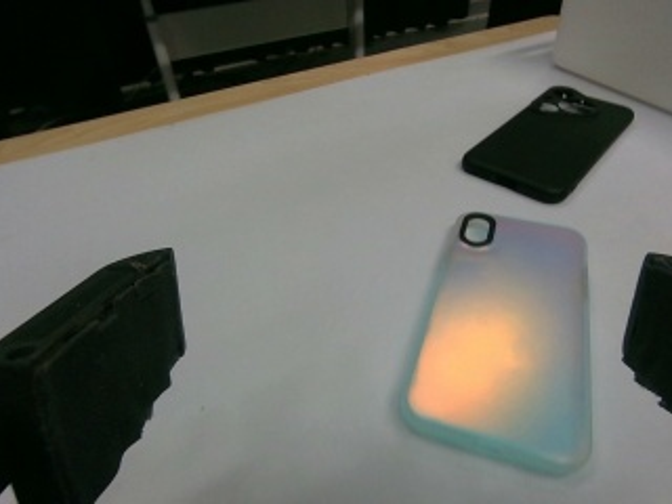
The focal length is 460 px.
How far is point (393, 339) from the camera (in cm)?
22.0
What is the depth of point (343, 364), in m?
0.211
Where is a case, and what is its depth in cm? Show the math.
Pixel: (498, 347)
Edges: (425, 316), (590, 359)
Apparent span = sqrt((590 - 425)**2 + (359 - 316)**2) = 171 px
Actual span ~ 7.8 cm
Distance from the camera = focal length * actual span / apparent span = 460 * 7.8 / 171 = 21.0 cm
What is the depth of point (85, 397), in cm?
6.2
